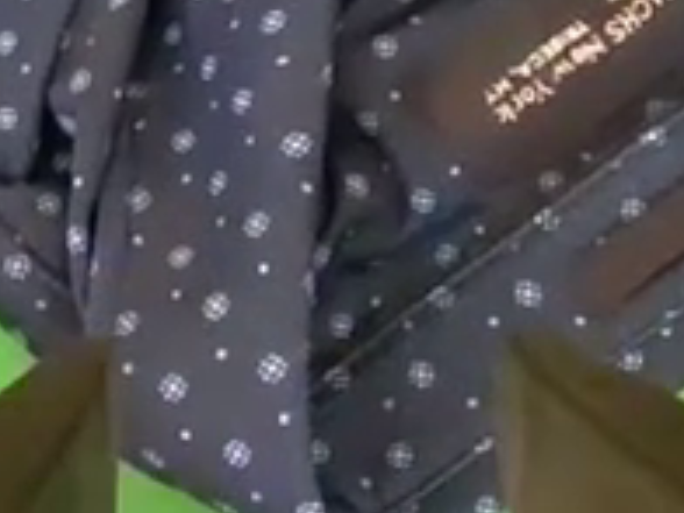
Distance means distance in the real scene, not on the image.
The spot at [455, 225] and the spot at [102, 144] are 7.3 centimetres apart.
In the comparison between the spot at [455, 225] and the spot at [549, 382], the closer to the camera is the spot at [549, 382].
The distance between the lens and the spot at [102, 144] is 22.2 centimetres.
